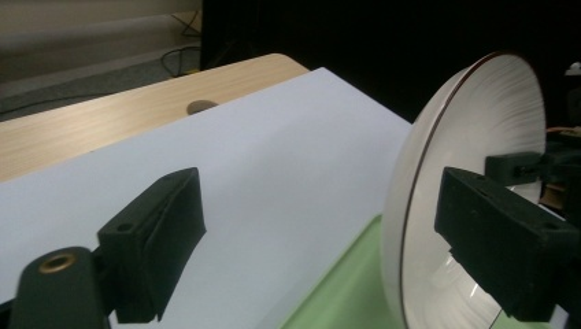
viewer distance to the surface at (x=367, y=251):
28.8 cm
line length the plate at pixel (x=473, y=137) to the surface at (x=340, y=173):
17.0 cm
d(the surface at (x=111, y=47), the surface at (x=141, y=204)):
188.3 cm
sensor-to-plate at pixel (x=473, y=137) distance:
20.9 cm
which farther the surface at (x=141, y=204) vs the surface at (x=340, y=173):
the surface at (x=340, y=173)
